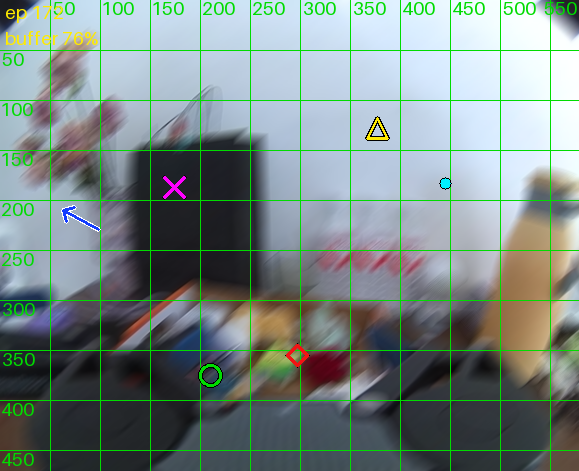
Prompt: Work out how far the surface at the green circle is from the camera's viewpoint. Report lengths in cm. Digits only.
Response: 30.3

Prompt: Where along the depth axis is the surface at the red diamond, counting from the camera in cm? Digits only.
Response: 35.9

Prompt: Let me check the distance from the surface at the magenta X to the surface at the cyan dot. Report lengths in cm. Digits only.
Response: 49.0

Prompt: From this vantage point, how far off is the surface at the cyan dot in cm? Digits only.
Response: 42.7

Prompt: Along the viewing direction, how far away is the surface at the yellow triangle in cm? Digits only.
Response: 42.5

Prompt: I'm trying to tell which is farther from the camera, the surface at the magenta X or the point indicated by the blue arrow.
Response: point indicated by the blue arrow

